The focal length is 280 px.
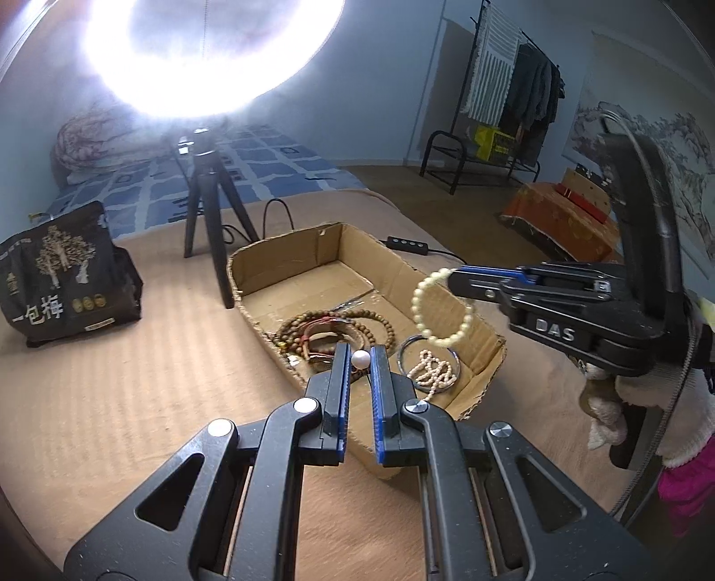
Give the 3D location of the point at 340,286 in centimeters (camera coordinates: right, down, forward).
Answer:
(-2.3, 0.6, 34.8)

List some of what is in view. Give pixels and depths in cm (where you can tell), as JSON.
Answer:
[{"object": "cardboard box", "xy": [250, 268], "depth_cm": 30.0}, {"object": "rolled quilt", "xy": [94, 139]}, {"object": "metal bangle", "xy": [409, 347]}, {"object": "blue checked sheet", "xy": [268, 166], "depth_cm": 71.9}, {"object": "black snack bag", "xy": [63, 273]}, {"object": "clothes rack", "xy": [514, 90], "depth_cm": 148.3}]

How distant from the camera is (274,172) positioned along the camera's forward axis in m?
0.683

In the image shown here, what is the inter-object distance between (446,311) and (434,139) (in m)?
1.975

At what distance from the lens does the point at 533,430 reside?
0.227 metres

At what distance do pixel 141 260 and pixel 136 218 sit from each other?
0.626 feet

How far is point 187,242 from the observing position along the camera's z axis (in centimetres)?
34.0

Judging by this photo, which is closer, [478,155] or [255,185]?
[255,185]

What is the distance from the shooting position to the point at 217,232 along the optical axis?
10.91 inches

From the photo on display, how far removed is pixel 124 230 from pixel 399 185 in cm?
155.2

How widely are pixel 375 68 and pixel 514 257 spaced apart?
56.37 inches

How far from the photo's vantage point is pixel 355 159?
1813mm

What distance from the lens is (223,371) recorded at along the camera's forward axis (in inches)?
9.24

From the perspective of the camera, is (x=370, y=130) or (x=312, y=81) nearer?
(x=312, y=81)

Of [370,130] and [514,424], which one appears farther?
[370,130]

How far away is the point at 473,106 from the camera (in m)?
1.477

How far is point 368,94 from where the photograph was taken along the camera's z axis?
1.504m

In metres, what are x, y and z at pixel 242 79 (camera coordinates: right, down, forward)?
(-0.114, -0.198, 0.197)
